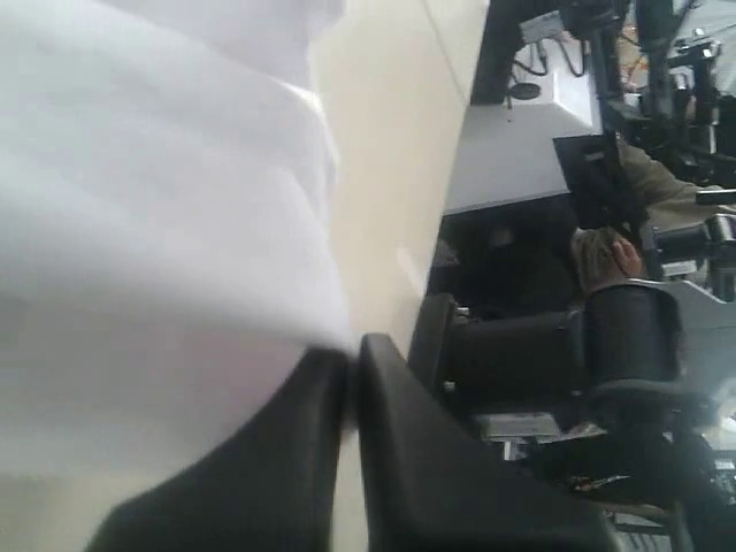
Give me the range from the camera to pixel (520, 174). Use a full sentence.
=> Pixel (520, 174) has a depth from the camera of 1291 mm.
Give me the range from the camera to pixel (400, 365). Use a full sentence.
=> Pixel (400, 365) has a depth from the camera of 101 mm.
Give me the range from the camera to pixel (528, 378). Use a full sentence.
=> Pixel (528, 378) has a depth from the camera of 400 mm.
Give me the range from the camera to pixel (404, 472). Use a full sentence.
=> Pixel (404, 472) has a depth from the camera of 66 mm.
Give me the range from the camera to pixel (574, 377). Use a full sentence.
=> Pixel (574, 377) has a depth from the camera of 387 mm.
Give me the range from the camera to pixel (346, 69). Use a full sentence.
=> Pixel (346, 69) has a depth from the camera of 425 mm.
